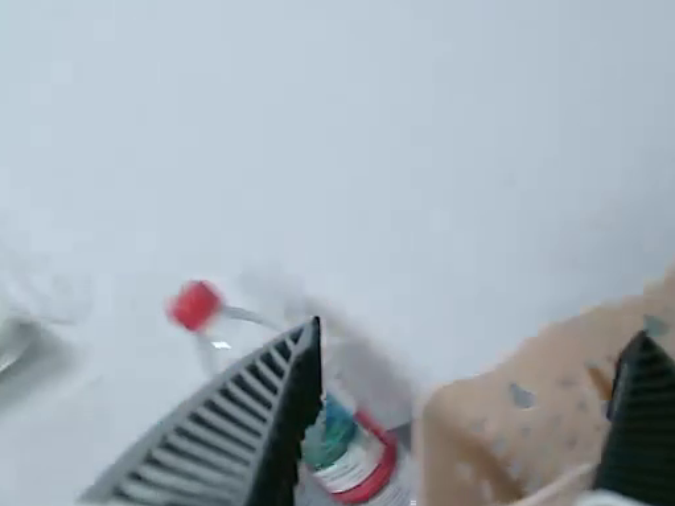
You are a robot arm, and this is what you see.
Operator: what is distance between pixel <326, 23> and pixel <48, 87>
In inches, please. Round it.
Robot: about 7 in
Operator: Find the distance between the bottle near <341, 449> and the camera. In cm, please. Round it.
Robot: about 41 cm
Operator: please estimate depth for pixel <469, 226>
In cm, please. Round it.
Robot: about 41 cm
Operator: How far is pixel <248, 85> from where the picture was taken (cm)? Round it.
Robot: about 37 cm
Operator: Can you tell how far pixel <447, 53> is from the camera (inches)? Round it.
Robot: about 14 in
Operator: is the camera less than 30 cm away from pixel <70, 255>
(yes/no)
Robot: no
